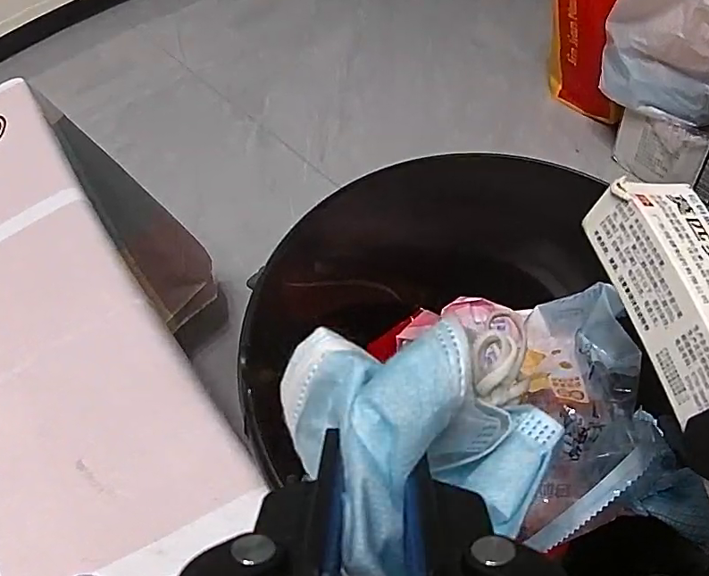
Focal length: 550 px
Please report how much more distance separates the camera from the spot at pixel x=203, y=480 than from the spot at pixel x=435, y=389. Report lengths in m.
Approx. 0.062 metres
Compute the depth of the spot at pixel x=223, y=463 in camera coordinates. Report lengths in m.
Approx. 0.182 metres
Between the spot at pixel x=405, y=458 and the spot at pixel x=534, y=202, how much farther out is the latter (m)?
Approx. 0.165 metres
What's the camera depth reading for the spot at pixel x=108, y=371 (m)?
Approx. 0.206 metres
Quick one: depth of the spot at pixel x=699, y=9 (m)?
Approx. 0.590 metres
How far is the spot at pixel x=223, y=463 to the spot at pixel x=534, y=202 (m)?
Approx. 0.196 metres
